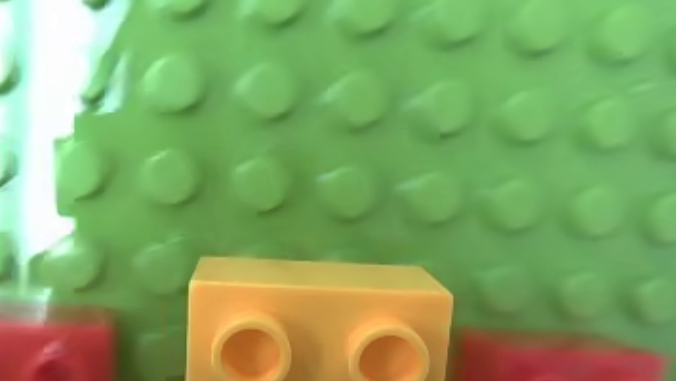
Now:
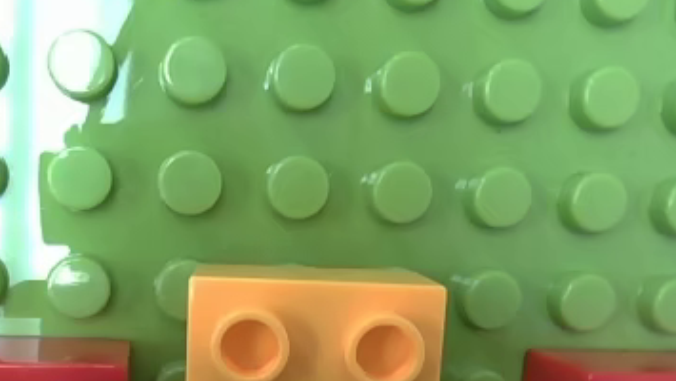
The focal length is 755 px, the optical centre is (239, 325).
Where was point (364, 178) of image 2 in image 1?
[318, 177]
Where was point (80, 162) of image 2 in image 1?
[75, 157]
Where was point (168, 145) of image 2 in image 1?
[152, 144]
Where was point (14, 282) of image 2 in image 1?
[19, 256]
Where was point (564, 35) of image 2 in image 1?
[493, 61]
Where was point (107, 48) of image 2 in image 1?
[100, 61]
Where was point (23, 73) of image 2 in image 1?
[29, 79]
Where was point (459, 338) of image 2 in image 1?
hidden
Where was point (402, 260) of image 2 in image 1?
[349, 248]
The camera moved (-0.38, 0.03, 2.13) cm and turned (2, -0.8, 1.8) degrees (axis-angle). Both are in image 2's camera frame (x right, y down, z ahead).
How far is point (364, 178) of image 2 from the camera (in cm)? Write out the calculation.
Same point in image 1: (318, 177)
Lens distortion: small
Without the rotation = (318, 177) rotated by (-2, 0.8, -1.8) degrees = (324, 201)
Disparity in x = 324 - 364 = -40 px
Pixels from centre = 324 - 239 = 85 px
Depth = (focal length * move right - pixels from centre * move ahead) / disparity = (755 * (-0.38) - 85 * 2.13) / (-40) = (-286.9 - 181.05) / (-40) = -467.95 / (-40) = 11.7 cm
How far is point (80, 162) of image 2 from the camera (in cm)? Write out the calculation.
Same point in image 1: (75, 157)
Lens distortion: small
Without the rotation = (75, 157) rotated by (-2, 0.8, -1.8) degrees = (82, 190)
Disparity in y = 190 - 162 = 28 px
Pixels from centre = 190 - 325 = -135 px
Depth = (focal length * move down - pixels from centre * move ahead) / disparity = (755 * 0.03 - (-135) * 2.13) / 28 = (22.65 - (-287.55)) / 28 = 310.2 / 28 = 11.1 cm
